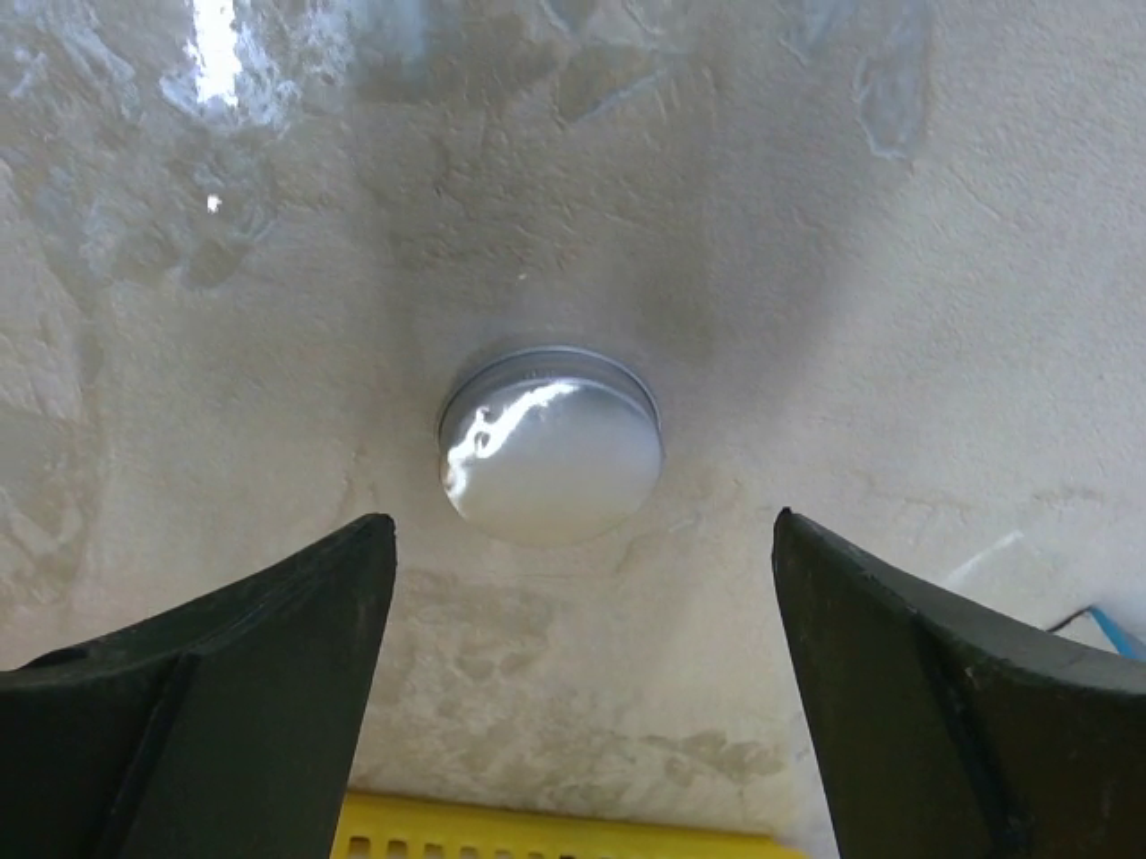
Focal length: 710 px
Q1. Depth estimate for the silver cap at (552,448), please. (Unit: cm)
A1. The silver cap at (552,448) sits about 16.5 centimetres away.

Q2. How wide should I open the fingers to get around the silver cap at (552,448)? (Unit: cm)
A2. It's about 5.1 centimetres across.

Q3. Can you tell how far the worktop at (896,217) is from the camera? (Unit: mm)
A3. Its depth is about 145 millimetres.

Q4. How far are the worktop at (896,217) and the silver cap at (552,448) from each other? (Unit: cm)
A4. The distance is about 8.9 centimetres.

